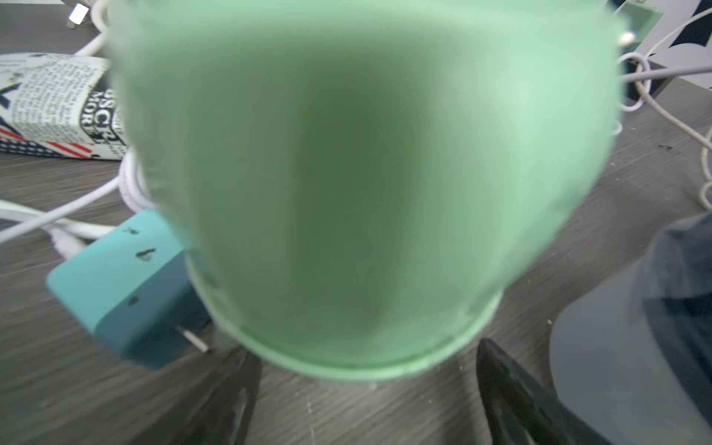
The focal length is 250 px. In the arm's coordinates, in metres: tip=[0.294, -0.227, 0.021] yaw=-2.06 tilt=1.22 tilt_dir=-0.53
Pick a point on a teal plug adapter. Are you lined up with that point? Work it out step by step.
Teal plug adapter: at (124, 288)
Spot straight below the gripper: (360, 361)
Error right in the picture ≈ -0.079 m
Error up in the picture ≈ 0.010 m
Picture right, in the arm's axes = (cos(yaw), sin(yaw)) = (cos(-2.06), sin(-2.06)) = (-0.470, -0.883)
Picture up, in the arm's axes = (-sin(yaw), cos(yaw)) = (0.883, -0.470)
Move = error right × picture right + error up × picture up = -0.079 × (-0.470, -0.883) + 0.010 × (0.883, -0.470) = (0.046, 0.065) m
New position = tip + move = (0.294, -0.227) + (0.046, 0.065) = (0.340, -0.162) m
Length of the move = √(0.046² + 0.065²) = 0.080 m
Lined up (within 0.02 m)? 0.080 ≥ 0.02, so no
